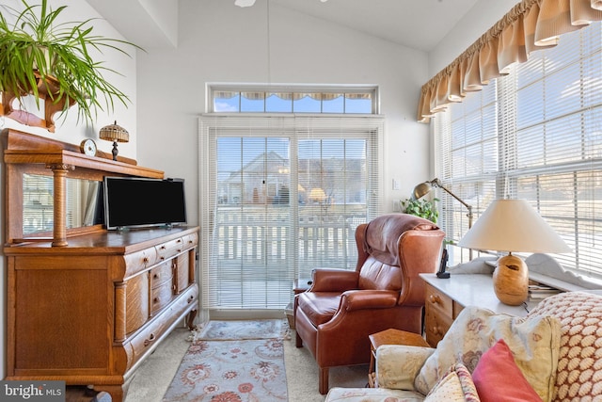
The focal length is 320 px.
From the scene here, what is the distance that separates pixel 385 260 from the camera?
8.31 ft

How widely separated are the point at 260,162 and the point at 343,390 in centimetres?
237

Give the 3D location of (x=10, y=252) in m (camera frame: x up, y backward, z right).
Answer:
(-0.28, -1.75, -1.58)

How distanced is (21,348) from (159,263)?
0.82m

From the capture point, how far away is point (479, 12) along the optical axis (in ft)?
8.06

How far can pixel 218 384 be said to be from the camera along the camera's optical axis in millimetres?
2166

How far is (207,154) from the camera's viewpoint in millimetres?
3246

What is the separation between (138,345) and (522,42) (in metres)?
2.89

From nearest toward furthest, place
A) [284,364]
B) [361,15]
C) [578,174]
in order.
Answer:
1. [578,174]
2. [284,364]
3. [361,15]

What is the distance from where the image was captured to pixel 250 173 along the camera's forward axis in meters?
3.30

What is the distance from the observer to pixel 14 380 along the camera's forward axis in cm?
174

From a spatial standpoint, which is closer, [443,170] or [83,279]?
[83,279]

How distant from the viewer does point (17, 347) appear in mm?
1778

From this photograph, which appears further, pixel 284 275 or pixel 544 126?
pixel 284 275

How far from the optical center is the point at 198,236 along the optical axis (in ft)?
10.7

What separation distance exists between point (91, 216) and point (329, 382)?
7.04ft

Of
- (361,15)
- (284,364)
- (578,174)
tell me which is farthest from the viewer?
(361,15)

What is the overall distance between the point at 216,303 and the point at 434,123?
290 cm

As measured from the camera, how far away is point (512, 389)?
35.2 inches

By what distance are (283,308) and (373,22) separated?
2.97m

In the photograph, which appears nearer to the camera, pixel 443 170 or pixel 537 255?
pixel 537 255

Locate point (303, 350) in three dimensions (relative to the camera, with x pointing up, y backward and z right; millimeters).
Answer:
(-1230, -2646, 19)

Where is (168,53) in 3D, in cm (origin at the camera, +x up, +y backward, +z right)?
(149, -325, -134)
